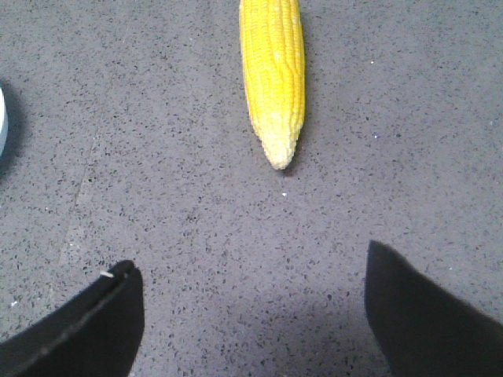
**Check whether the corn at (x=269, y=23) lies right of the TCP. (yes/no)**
Yes

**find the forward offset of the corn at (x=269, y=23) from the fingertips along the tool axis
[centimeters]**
22.7

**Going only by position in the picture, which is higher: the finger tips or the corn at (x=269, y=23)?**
The corn at (x=269, y=23)

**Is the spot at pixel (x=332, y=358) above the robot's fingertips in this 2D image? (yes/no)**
No

